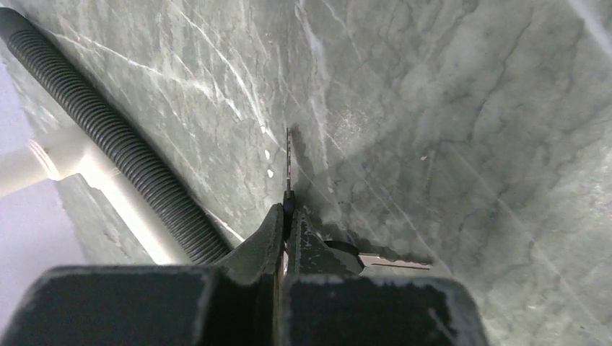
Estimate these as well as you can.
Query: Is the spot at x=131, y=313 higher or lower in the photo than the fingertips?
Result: Lower
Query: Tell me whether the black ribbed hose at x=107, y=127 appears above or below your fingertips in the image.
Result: Above
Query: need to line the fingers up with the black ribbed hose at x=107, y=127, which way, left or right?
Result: left
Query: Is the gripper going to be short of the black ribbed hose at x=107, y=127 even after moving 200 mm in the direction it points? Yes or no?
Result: No
